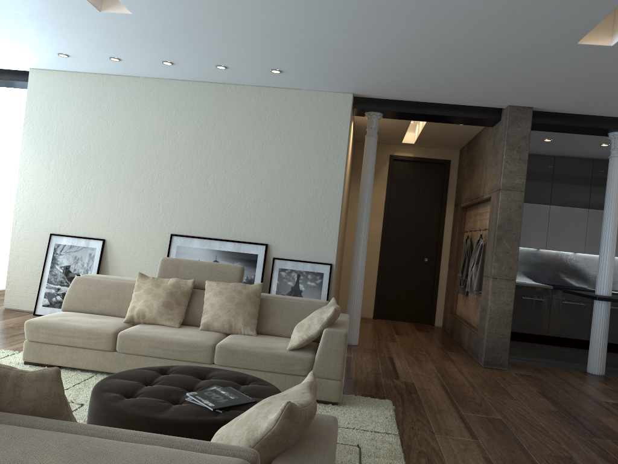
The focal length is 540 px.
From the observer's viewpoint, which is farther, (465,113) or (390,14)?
(465,113)

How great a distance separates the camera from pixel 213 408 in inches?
103

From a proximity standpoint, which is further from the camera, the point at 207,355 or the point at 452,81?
the point at 452,81

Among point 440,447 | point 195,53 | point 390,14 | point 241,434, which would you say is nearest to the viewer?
point 241,434

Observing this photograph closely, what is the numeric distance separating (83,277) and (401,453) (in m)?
3.25

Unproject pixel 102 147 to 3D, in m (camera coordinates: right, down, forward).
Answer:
(-2.52, -1.04, 6.54)

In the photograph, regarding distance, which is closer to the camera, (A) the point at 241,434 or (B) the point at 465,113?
(A) the point at 241,434

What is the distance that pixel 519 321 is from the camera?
8.24m

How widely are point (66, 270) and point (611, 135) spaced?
676cm

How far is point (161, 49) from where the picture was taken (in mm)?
5399

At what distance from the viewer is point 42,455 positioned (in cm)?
123

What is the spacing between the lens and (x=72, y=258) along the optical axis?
21.2 feet

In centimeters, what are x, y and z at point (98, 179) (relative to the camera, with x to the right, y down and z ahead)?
(-257, -64, 653)

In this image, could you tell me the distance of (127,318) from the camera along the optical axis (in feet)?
14.8

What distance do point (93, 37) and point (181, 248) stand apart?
96.7 inches

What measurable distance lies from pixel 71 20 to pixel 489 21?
3.62 m

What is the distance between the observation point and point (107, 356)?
13.8 feet

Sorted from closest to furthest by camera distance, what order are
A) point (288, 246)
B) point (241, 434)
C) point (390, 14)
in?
point (241, 434) < point (390, 14) < point (288, 246)

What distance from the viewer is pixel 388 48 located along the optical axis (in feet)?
15.6

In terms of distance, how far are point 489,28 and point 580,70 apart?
1.25 meters

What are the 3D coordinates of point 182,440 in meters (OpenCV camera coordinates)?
(-0.34, 0.55, 1.42)

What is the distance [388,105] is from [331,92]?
75 centimetres

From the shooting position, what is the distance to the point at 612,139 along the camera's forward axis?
6.46 metres
